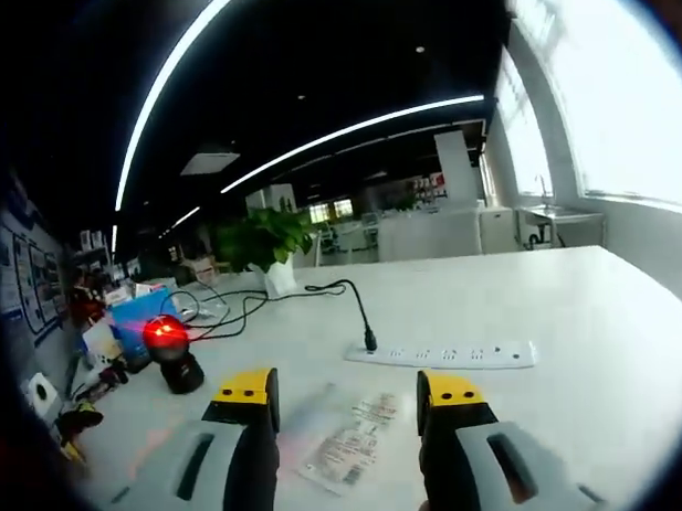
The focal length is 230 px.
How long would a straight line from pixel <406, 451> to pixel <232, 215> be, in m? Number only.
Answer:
5.656
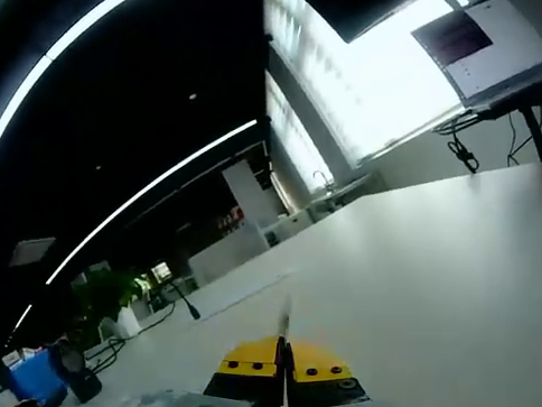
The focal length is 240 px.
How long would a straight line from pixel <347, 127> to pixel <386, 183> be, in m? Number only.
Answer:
0.549
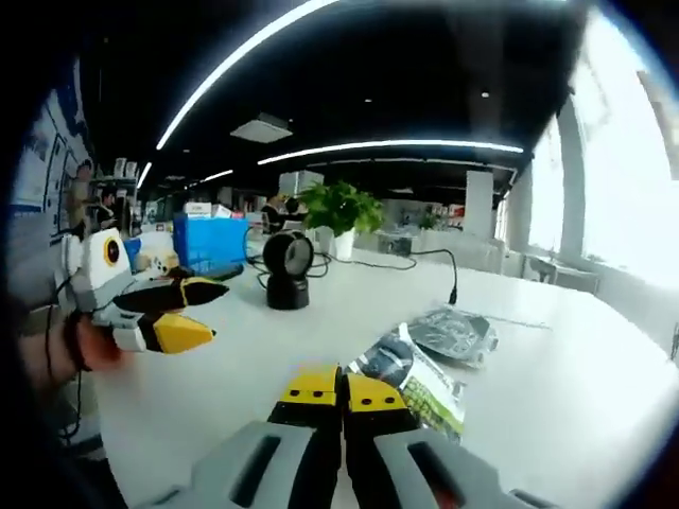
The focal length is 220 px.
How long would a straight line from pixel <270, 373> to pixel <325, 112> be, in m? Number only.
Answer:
3.769
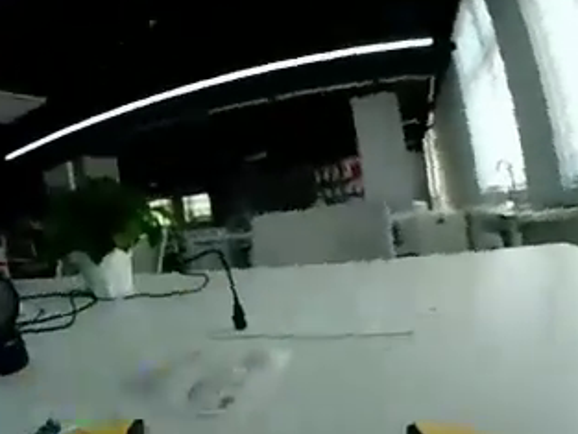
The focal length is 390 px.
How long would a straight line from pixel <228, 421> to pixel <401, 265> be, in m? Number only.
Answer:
0.690
